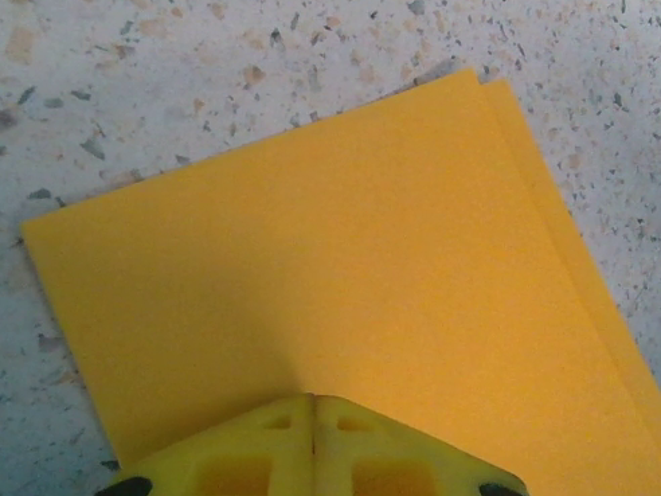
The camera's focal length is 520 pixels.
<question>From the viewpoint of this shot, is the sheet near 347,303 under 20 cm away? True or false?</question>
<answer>True.</answer>
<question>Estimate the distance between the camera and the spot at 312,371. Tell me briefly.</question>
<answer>The camera is 9.6 cm from the spot at 312,371.</answer>
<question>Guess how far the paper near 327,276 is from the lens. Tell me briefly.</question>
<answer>The paper near 327,276 sits about 9.8 cm away.</answer>
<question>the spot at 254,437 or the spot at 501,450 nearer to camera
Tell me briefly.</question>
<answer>Closer: the spot at 254,437</answer>
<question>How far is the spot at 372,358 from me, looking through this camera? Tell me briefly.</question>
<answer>Maybe 10.2 cm.</answer>
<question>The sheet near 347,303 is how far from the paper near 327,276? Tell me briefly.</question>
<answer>They're about 0.7 cm apart.</answer>
